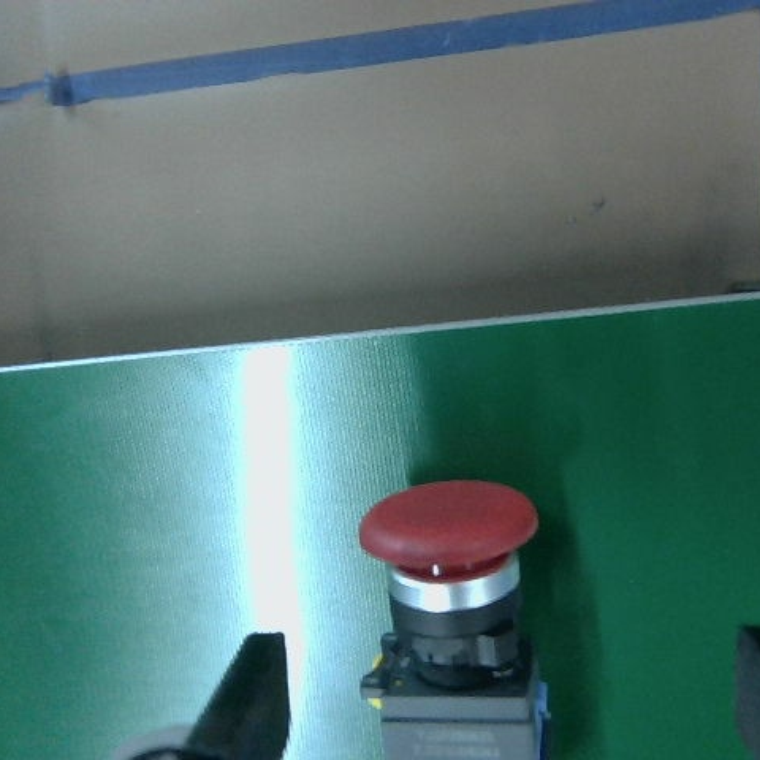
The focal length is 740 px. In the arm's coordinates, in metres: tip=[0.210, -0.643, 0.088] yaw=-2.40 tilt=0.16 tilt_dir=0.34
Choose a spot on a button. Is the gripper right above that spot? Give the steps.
Button: at (452, 586)
Going straight down, the gripper lands at: (507, 642)
Gap right in the picture ≈ -0.012 m
Gap up in the picture ≈ 0.014 m
Picture right, in the arm's axes = (cos(yaw), sin(yaw)) = (cos(-2.40), sin(-2.40)) = (-0.737, -0.675)
Picture up, in the arm's axes = (-sin(yaw), cos(yaw)) = (0.675, -0.737)
Move = gap right × picture right + gap up × picture up = -0.012 × (-0.737, -0.675) + 0.014 × (0.675, -0.737) = (0.018, -0.002) m
New position = tip + move = (0.210, -0.643) + (0.018, -0.002) = (0.228, -0.645) m
Distance to move = √(0.018² + (-0.002)²) = 0.018 m
Lined up (within 0.02 m)? 0.018 < 0.02, so yes
